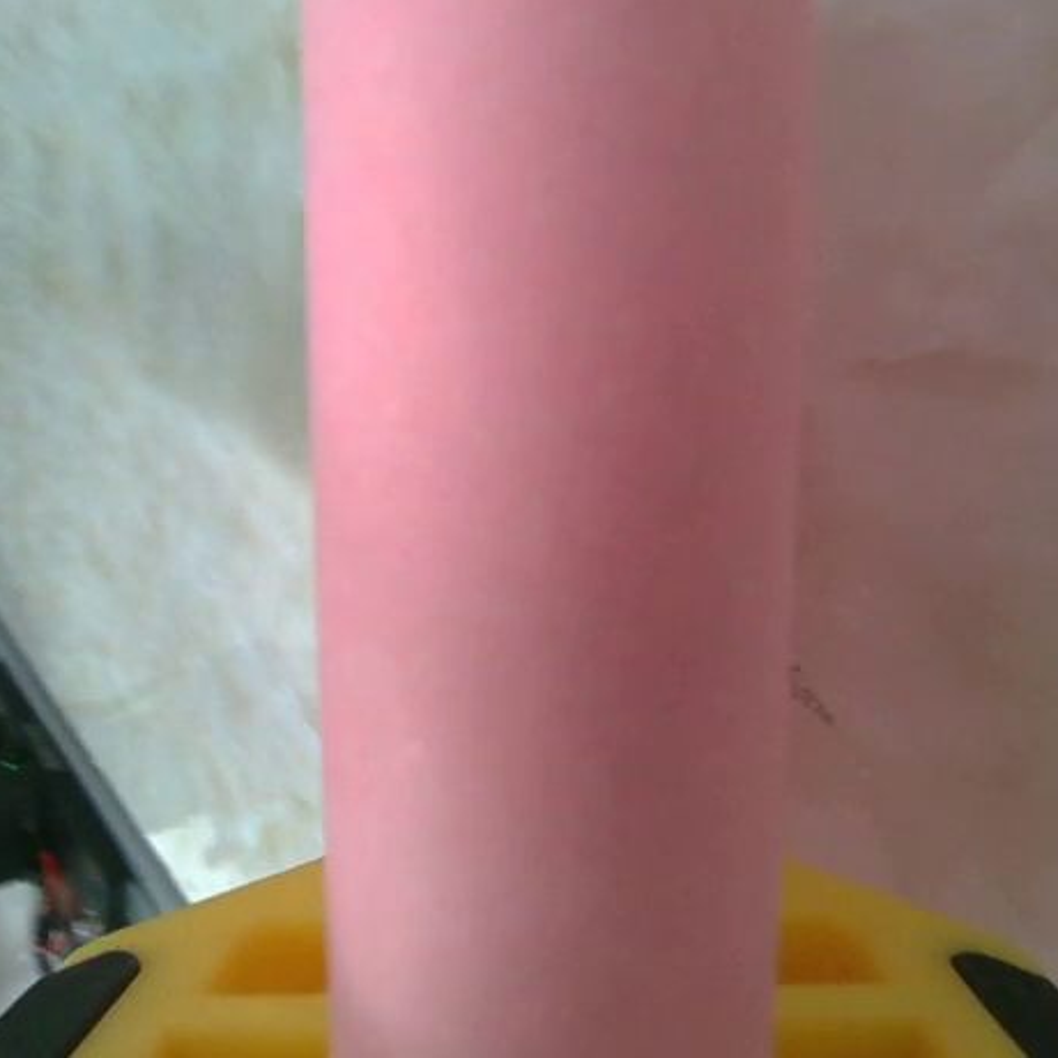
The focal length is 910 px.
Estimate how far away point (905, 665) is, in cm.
11.3
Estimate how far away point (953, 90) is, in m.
0.100
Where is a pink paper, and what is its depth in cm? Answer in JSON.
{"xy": [555, 139], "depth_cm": 4.3}
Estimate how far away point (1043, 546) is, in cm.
9.9
